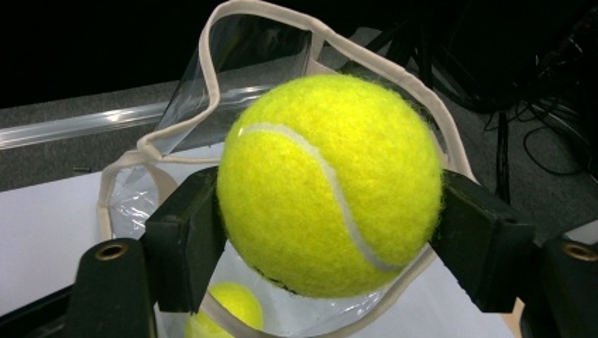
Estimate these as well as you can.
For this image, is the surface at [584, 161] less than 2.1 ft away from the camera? nope
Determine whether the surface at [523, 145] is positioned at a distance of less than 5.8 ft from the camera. yep
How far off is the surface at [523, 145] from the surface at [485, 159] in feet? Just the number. 0.7
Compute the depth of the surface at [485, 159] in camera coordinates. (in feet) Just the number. 4.3
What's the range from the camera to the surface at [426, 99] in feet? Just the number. 0.7
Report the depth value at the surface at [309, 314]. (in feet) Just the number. 1.0
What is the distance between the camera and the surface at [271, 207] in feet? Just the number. 0.2
